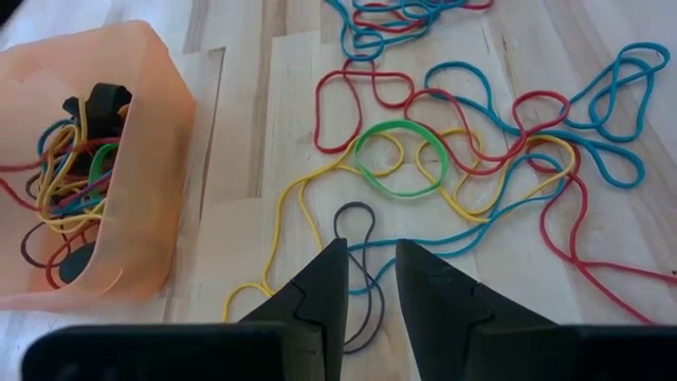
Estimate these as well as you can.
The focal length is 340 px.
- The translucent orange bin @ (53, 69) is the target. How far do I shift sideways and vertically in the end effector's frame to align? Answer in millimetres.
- 232 millimetres left and 56 millimetres up
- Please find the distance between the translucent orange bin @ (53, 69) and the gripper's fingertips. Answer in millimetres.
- 299 millimetres
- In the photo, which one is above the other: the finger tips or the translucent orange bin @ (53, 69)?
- the translucent orange bin @ (53, 69)
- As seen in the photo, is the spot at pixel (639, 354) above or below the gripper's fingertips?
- below
